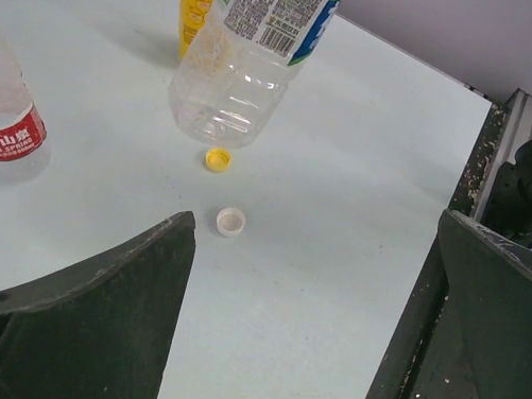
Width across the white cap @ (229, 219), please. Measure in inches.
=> 1.2
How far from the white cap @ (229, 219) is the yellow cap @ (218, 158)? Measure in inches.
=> 3.4
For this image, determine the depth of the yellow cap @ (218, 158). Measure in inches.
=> 20.4
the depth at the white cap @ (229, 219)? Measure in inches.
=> 18.7
